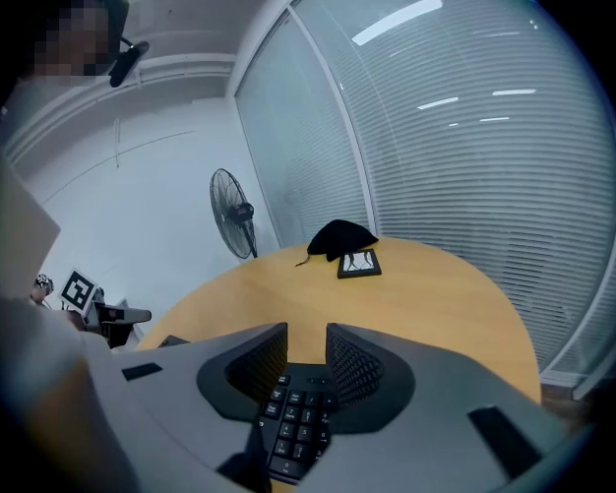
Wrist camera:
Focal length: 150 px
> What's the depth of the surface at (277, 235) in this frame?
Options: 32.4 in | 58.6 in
58.6 in
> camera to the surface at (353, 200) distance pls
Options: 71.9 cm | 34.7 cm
71.9 cm
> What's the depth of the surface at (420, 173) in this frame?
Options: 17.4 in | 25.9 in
17.4 in
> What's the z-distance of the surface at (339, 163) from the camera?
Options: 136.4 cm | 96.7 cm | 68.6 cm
68.6 cm
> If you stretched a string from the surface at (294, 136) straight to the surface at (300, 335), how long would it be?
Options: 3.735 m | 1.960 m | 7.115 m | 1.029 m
1.029 m
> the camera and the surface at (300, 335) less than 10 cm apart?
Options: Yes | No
No
